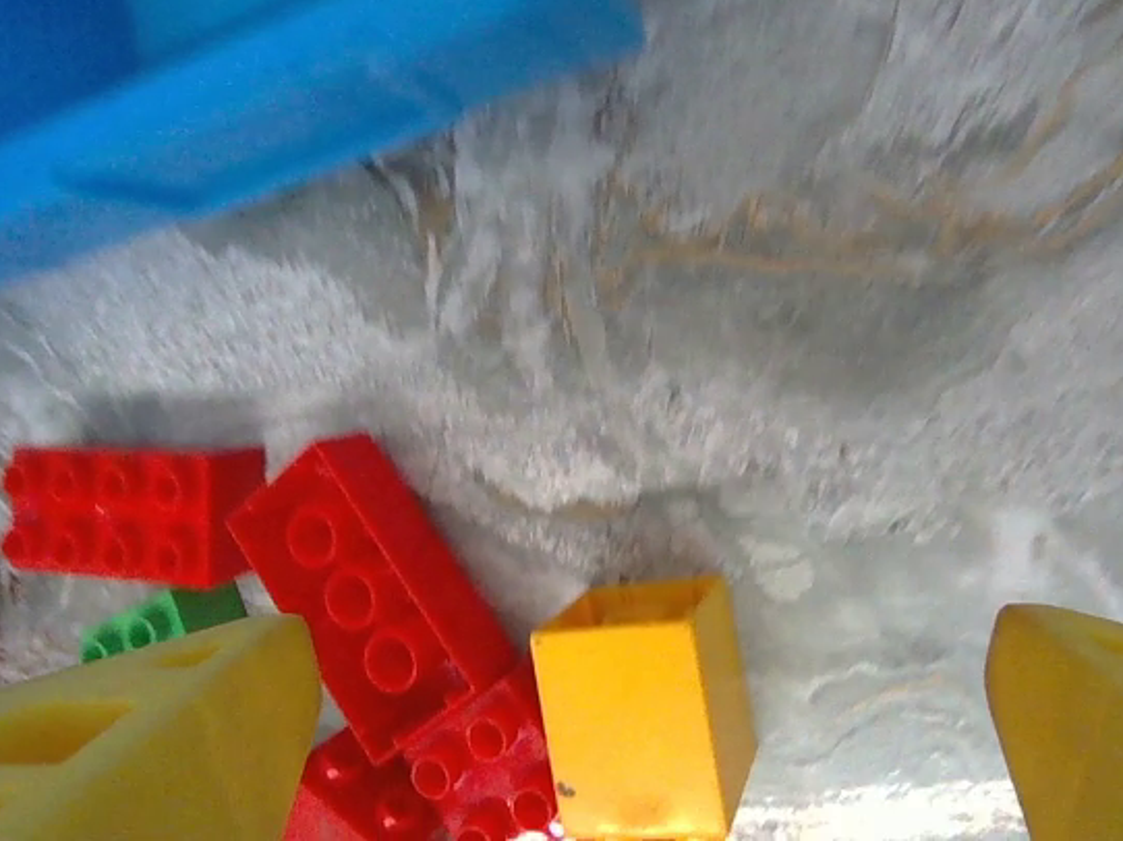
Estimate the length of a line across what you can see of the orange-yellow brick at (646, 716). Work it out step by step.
Real size: about 4.1 cm
Edges: (546, 733), (748, 699)
Size in the image = sqrt((748 - 546)^2 + (733 - 699)^2) = 205 px
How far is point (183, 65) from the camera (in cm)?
14.5
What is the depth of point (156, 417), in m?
0.216
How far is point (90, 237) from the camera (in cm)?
18.4
